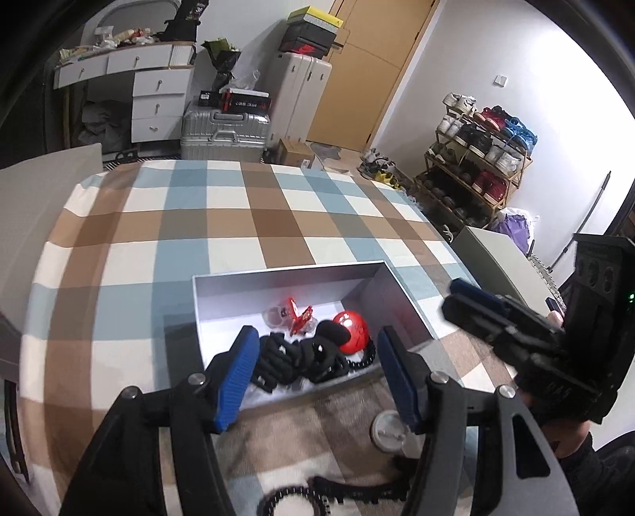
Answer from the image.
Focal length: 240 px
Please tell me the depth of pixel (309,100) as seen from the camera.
126 centimetres
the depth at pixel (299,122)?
136 centimetres
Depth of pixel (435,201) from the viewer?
149 centimetres
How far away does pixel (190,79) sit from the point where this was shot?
96 centimetres
